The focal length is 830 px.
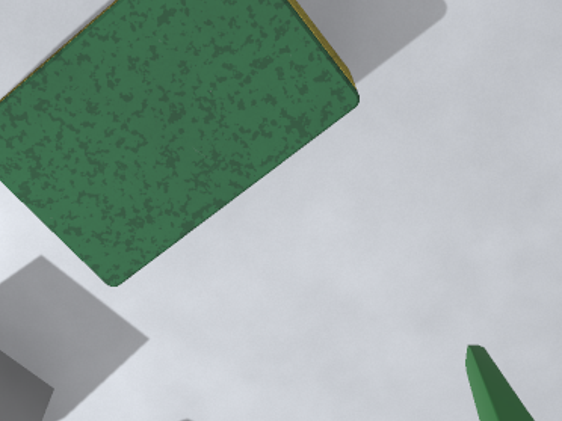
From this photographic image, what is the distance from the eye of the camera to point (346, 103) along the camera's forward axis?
0.893 feet

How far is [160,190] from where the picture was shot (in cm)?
28.3

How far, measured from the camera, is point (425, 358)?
35.3 centimetres

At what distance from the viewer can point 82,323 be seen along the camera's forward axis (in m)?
0.343

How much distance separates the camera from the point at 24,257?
33.1 cm

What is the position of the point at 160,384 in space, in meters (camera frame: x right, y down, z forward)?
(-0.052, 0.075, 0.356)

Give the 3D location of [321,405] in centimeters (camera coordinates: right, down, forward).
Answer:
(1.8, 8.6, 36.2)

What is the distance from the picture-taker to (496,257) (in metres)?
0.334

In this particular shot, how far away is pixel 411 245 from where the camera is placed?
331 millimetres

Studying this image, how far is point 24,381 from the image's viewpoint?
1.132 ft

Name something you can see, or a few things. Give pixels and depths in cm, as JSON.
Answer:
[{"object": "sponge", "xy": [166, 104], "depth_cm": 27.1}]
